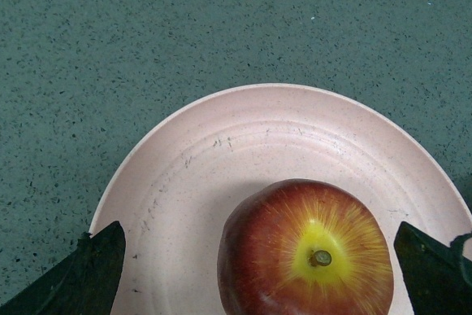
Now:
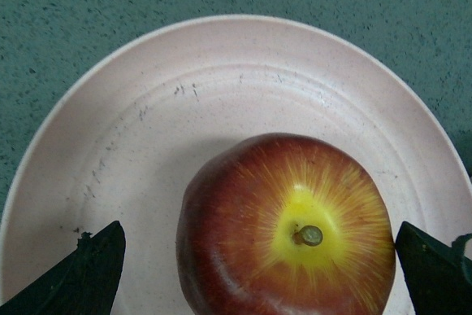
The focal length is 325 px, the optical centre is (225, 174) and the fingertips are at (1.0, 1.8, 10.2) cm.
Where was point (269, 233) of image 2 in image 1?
[290, 256]
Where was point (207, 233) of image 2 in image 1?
[243, 254]
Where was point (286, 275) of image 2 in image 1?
[303, 288]
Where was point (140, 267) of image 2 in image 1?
[184, 289]
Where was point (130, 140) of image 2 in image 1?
[178, 184]
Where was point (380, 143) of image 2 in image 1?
[391, 185]
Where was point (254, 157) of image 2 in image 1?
[278, 198]
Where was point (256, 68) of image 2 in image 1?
[280, 124]
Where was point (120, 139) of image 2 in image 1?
[170, 183]
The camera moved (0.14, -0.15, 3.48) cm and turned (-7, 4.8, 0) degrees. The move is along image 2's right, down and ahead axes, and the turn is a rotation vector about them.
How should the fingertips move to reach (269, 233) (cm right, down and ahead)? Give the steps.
Match in image 1: (290, 256)
Lens distortion: small
Without the rotation = (290, 256) rotated by (7, -4.8, 0) degrees = (261, 214)
Shift in y = 214 − 233 = -19 px
Pixels from centre = 214 − 174 = 40 px
Depth = (focal length × move down − pixels from centre × move ahead) ÷ shift = (325 × (-0.15) − 40 × 3.48) ÷ (-19) = (-48.75 − 139.2) ÷ (-19) = -187.95 ÷ (-19) = 9.9 cm
Right of the camera = (x − centre x) × depth ÷ focal length = (269 − 225) × 9.9 ÷ 325 = 1.3 cm
Down from the camera = (y − centre y) × depth ÷ focal length = (233 − 174) × 9.9 ÷ 325 = 1.8 cm
Offset = (right, down, depth) − fingertips = (1.3, 1.8, 9.9) − (1.0, 1.8, 10.2) = (0.3, 0.0, -0.3) cm
Would closing now pinch that exact spot? yes
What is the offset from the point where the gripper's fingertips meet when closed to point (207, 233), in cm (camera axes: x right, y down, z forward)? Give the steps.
Match in image 1: (243, 254)
Lens distortion: small
Without the rotation = (243, 254) rotated by (7, -4.8, 0) degrees = (216, 213)
Shift in y = 213 − 233 = -20 px
Pixels from centre = 213 − 174 = 39 px
Depth = (focal length × move down − pixels from centre × move ahead) ÷ shift = (325 × (-0.15) − 39 × 3.48) ÷ (-20) = (-48.75 − 135.72) ÷ (-20) = -184.47 ÷ (-20) = 9.2 cm
Right of the camera = (x − centre x) × depth ÷ focal length = (207 − 225) × 9.2 ÷ 325 = -0.5 cm
Down from the camera = (y − centre y) × depth ÷ focal length = (233 − 174) × 9.2 ÷ 325 = 1.7 cm
Offset = (right, down, depth) − fingertips = (-0.5, 1.7, 9.2) − (1.0, 1.8, 10.2) = (-1.5, -0.1, -1.0) cm
Would closing now pinch that exact spot? yes
